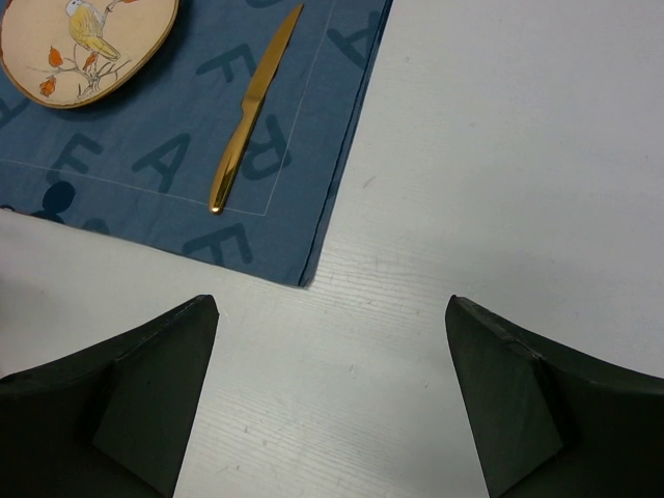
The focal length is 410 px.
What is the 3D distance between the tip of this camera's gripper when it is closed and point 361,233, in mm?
180

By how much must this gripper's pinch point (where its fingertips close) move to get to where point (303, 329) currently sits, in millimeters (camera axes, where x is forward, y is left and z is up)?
(166, 19, -42)

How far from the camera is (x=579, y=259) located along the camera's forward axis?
0.954 feet

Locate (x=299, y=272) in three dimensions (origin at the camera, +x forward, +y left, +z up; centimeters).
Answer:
(32.2, 2.3, -2.0)

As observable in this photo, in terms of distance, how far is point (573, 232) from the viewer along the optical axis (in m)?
0.296

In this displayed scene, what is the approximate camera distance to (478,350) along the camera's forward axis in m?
0.114

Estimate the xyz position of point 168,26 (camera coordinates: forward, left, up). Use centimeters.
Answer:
(37.8, 14.9, 20.7)

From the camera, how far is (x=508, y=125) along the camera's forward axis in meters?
0.323

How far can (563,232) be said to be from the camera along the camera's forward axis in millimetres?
297

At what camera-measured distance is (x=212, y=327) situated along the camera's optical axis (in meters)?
0.148

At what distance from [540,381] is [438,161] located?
269mm

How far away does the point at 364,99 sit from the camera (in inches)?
13.84

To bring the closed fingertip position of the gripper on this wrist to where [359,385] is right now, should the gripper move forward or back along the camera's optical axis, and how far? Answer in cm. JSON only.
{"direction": "forward", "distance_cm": 14.9}

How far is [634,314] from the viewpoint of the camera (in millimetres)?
277

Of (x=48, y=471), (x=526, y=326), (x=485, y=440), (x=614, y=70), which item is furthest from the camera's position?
(x=614, y=70)

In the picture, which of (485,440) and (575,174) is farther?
(575,174)

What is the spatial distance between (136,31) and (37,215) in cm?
20.3

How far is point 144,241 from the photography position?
35.5 cm

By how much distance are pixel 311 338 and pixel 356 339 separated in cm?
3.4

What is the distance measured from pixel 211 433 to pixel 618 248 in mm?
329

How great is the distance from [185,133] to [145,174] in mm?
52

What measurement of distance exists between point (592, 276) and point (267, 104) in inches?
11.64

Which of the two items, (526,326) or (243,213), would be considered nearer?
(526,326)

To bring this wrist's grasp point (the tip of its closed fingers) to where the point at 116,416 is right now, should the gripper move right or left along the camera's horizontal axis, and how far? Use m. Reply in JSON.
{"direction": "left", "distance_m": 0.043}

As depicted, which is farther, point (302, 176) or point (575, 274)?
point (302, 176)

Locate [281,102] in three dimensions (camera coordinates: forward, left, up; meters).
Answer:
(0.364, 0.042, 0.129)

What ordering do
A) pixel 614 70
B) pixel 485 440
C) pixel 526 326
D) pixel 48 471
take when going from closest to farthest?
1. pixel 48 471
2. pixel 485 440
3. pixel 526 326
4. pixel 614 70
